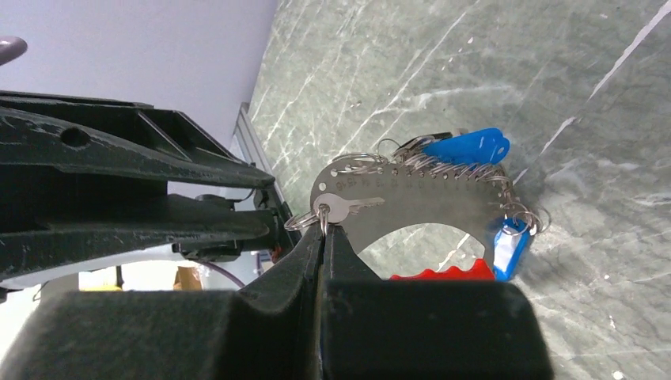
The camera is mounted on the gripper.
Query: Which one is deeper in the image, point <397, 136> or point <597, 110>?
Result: Point <397, 136>.
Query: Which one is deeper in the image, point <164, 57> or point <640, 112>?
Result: Point <164, 57>.
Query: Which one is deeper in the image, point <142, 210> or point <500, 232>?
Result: Point <500, 232>.
